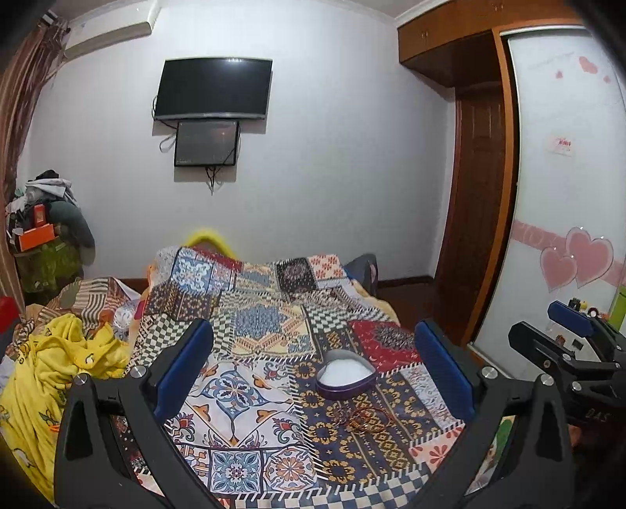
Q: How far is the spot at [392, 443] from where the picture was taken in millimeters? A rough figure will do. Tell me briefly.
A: Estimated at 233 millimeters.
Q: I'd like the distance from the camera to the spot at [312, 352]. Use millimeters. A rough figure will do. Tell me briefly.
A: Approximately 448 millimeters.
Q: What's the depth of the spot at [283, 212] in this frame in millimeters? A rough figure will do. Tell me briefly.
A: Approximately 1613 millimeters.
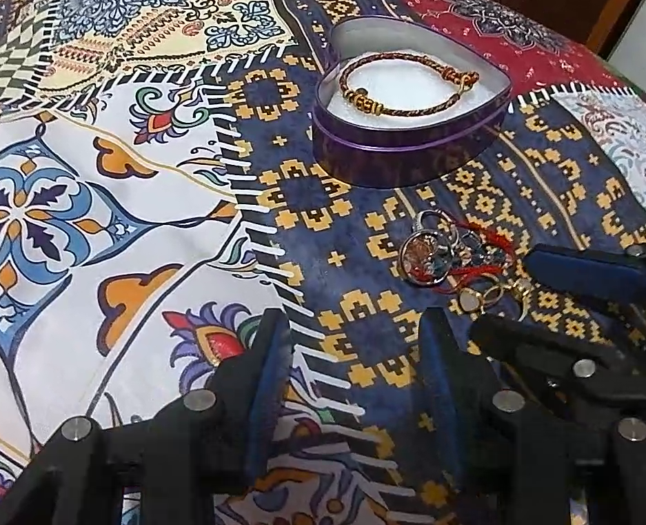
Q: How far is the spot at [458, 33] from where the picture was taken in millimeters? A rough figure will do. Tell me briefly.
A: Estimated at 258 millimeters.
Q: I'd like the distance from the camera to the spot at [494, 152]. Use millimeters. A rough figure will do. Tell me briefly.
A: Approximately 201 millimeters.
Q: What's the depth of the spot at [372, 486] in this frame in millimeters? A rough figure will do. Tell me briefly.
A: Approximately 105 millimeters.
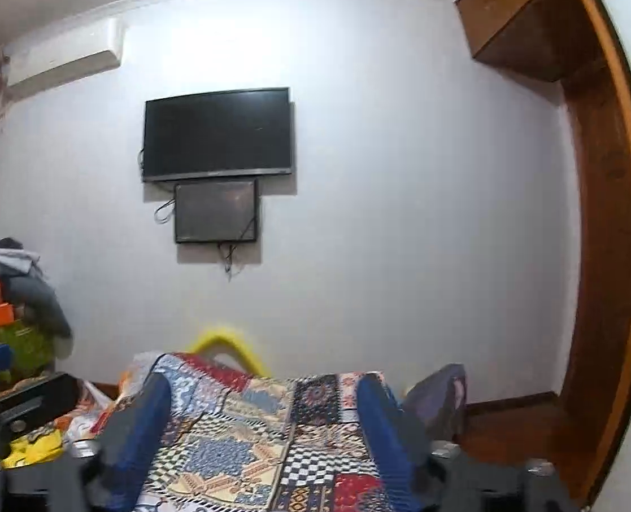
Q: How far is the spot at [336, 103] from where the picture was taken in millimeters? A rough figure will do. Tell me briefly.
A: Estimated at 1634 millimeters.
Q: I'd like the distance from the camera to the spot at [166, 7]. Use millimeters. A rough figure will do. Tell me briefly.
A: Approximately 1547 millimeters.
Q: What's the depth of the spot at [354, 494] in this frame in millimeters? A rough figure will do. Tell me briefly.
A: Approximately 438 millimeters.
